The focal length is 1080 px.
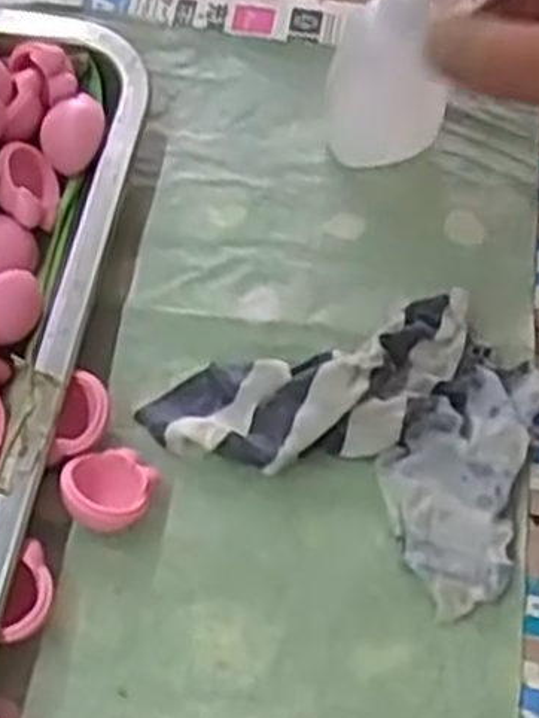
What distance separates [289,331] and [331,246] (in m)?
0.04

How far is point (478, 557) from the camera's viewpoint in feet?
1.17

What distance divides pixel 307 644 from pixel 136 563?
2.44 inches

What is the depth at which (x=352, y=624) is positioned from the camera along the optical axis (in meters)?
0.35

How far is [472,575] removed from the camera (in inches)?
13.92

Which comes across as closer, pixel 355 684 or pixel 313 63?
pixel 355 684

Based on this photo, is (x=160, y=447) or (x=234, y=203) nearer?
(x=160, y=447)

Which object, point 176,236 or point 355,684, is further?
point 176,236

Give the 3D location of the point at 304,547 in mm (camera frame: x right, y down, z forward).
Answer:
(11, 63, 360)

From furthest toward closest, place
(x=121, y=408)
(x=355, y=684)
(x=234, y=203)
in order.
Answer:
(x=234, y=203)
(x=121, y=408)
(x=355, y=684)

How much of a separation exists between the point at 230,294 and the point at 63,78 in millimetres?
104

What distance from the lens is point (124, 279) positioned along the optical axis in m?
0.40

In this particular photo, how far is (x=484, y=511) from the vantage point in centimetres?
35.7

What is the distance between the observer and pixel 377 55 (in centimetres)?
36.8

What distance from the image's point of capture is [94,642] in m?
0.34

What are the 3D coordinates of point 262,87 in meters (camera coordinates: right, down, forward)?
(-0.003, -0.108, 0.442)

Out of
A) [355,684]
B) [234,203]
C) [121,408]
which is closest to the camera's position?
[355,684]

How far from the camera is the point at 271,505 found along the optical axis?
14.47 inches

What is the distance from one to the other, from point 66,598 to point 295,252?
0.495ft

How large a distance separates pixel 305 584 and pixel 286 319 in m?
0.10

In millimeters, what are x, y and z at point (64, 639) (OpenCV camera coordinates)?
(-66, 91, 341)

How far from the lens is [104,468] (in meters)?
0.36

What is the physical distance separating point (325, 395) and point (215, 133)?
0.13m
